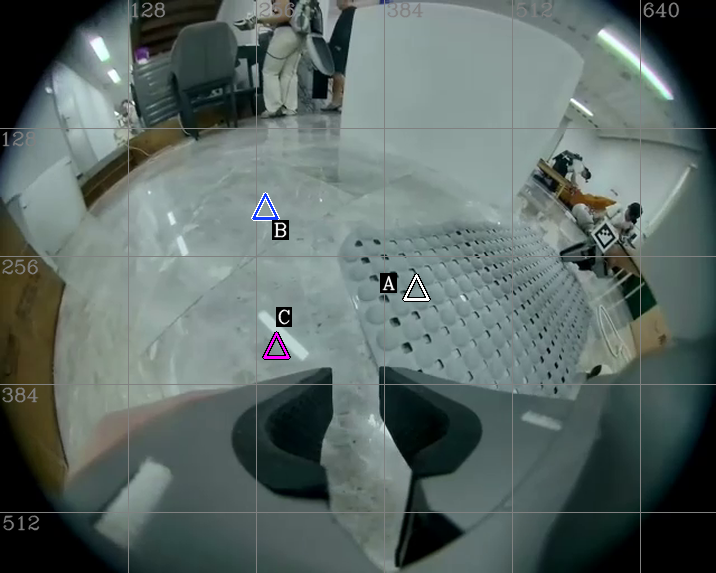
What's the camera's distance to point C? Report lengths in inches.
5.8

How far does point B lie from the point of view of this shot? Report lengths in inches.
10.1

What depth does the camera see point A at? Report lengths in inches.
7.9

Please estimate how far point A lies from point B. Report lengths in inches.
10.9

